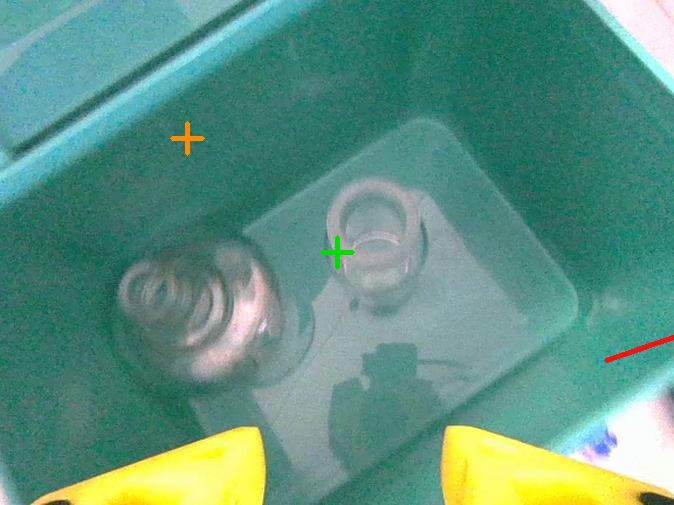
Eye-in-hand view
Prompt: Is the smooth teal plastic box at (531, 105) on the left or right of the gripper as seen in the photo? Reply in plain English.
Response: From what I can see, right.

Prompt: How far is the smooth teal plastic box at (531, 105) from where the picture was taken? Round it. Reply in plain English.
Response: The smooth teal plastic box at (531, 105) sits about 18 centimeters away.

